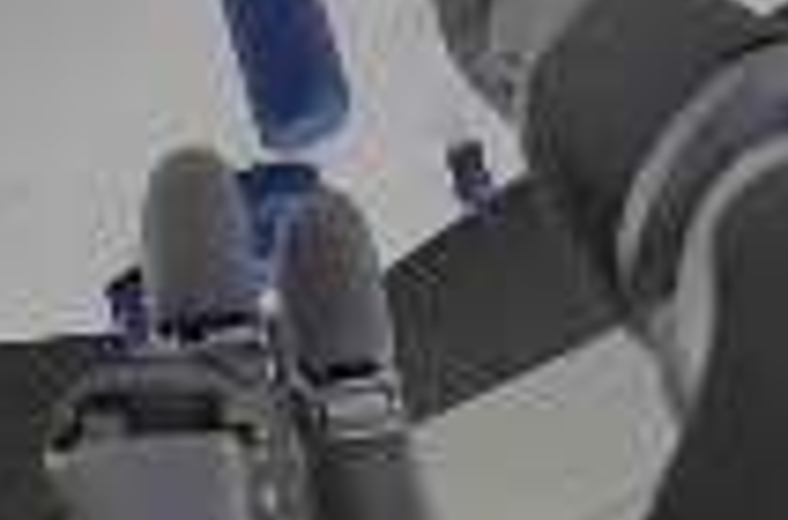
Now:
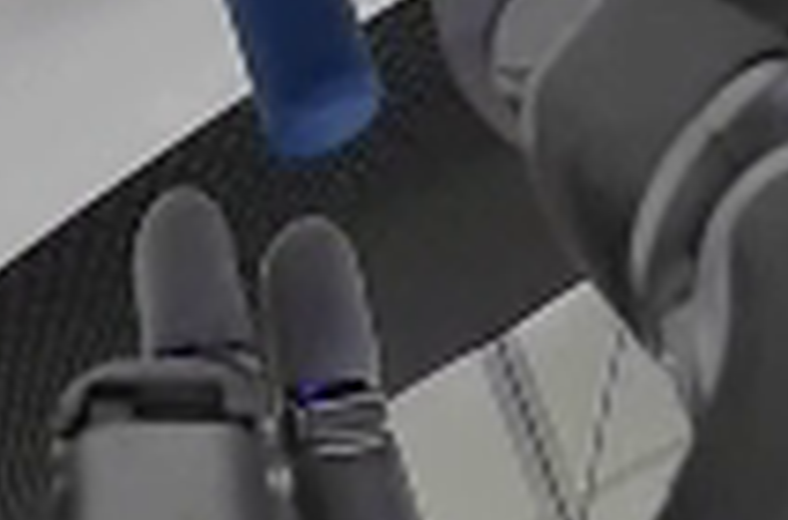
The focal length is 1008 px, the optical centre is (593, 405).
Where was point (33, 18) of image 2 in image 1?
out of view
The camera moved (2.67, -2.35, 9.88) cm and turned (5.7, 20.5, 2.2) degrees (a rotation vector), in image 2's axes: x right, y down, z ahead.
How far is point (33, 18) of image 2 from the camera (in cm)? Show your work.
Same point in image 1: out of view, so can't triangulate
Estimated depth ≈ 15.1 cm
